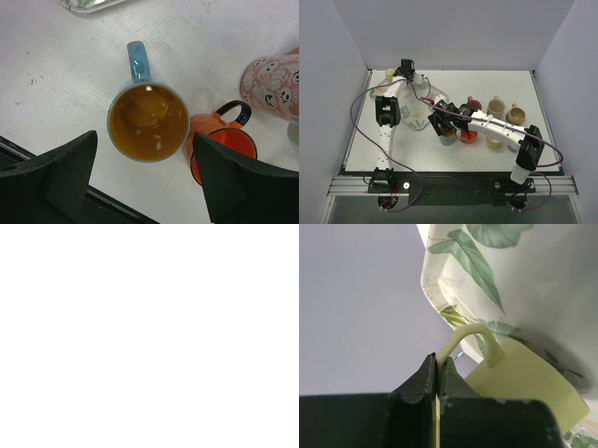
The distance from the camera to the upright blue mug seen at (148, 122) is 11.6 inches.
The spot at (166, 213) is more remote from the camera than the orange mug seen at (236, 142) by 3.4 inches.
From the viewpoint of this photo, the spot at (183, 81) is 11.4 inches away.
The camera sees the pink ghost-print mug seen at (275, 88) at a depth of 8.5 inches.
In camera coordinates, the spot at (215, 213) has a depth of 3.9 inches.
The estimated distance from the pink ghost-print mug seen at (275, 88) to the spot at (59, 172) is 9.4 inches.
